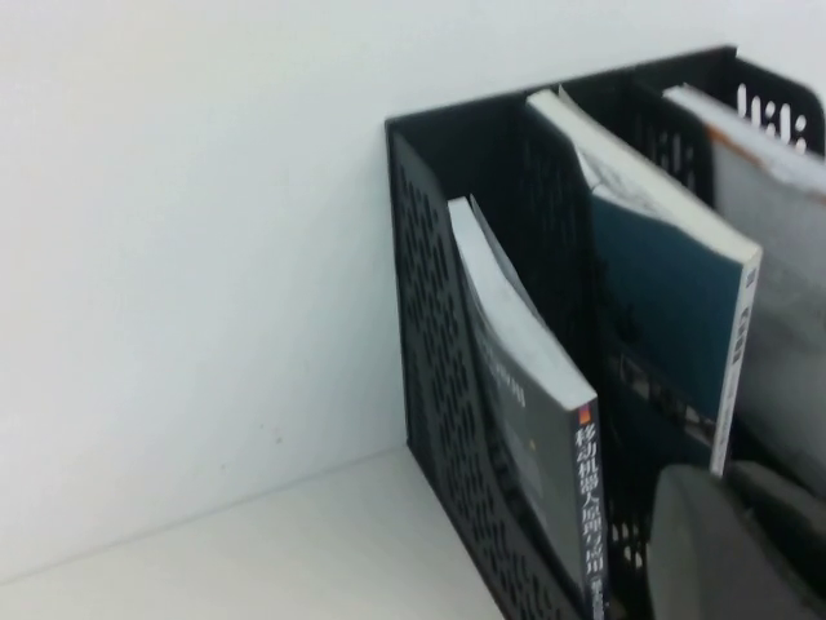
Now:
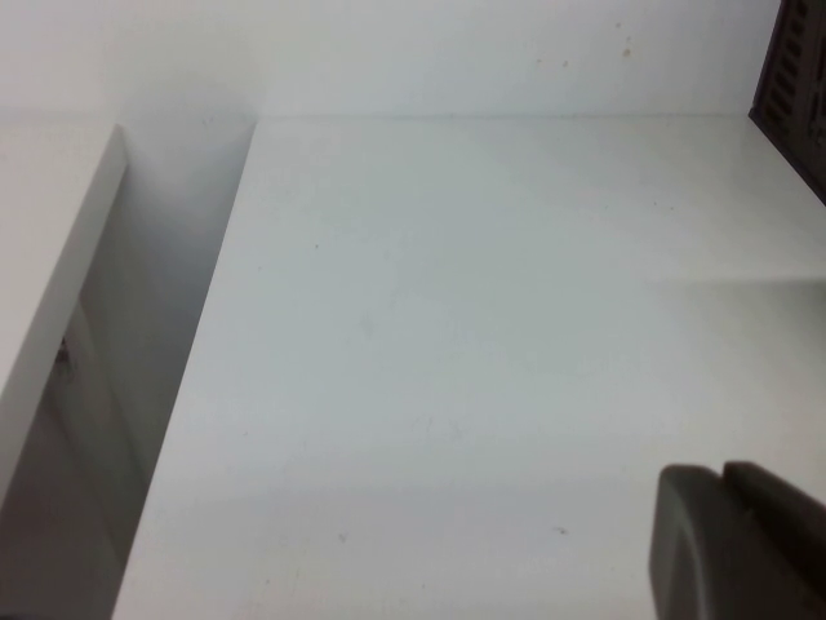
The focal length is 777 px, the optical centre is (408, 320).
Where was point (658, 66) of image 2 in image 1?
[311, 439]
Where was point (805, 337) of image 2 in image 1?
out of view
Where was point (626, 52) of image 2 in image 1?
[277, 440]
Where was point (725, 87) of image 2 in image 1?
[377, 431]
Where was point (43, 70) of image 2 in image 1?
out of view
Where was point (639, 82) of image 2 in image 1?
[298, 453]
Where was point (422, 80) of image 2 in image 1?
[82, 522]
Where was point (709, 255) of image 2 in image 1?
out of view
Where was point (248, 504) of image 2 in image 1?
out of view
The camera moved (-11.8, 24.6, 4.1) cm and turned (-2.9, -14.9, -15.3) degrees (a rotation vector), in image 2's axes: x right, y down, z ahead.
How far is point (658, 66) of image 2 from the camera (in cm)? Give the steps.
Match in image 1: (311, 439)
Lens distortion: small
Without the rotation = (311, 439) rotated by (2.9, 14.9, 15.3) degrees = (489, 396)
Parallax in y = 396 - 66 = 330 px
Pixels from centre = 396 - 320 = 76 px
Depth = (focal length * move down - pixels from centre * move ahead) / parallax = (777 * 24.6 - 76 * 4.1) / 330 = (19114.2 - 311.6) / 330 = 18802.6 / 330 = 57.0 cm
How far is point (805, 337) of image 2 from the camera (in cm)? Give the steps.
Match in image 1: out of view, so can't triangulate
Depth ~ 40.3 cm
